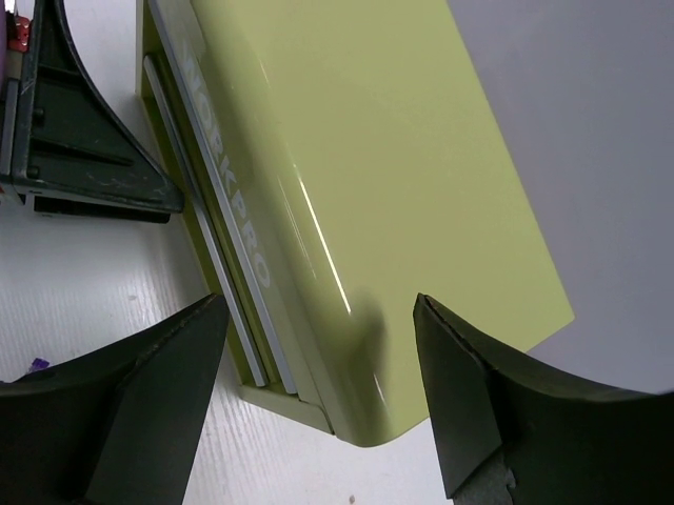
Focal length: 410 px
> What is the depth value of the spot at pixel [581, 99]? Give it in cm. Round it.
37 cm
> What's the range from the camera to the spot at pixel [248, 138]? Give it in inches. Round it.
7 in
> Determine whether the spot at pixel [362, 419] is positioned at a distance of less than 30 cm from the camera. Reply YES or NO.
YES
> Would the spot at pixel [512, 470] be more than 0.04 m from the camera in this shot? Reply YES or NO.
YES
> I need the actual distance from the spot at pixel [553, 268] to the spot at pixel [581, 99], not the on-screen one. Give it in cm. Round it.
23 cm
